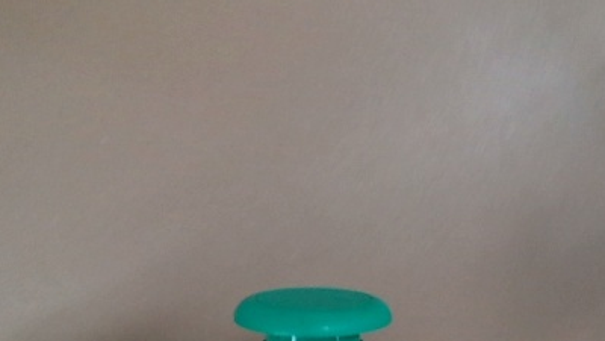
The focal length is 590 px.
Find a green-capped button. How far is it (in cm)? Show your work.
Location: (307, 323)
Endpoints: (239, 325), (387, 325)
Size in the image = 387 - 239 = 148 px
Real size ≈ 3.5 cm
Distance from the camera = focal length * real size / size in the image = 590 * 3.5 / 148 = 14.0 cm
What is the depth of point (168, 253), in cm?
34.0
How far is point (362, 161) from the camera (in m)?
0.348
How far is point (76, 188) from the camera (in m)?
0.339
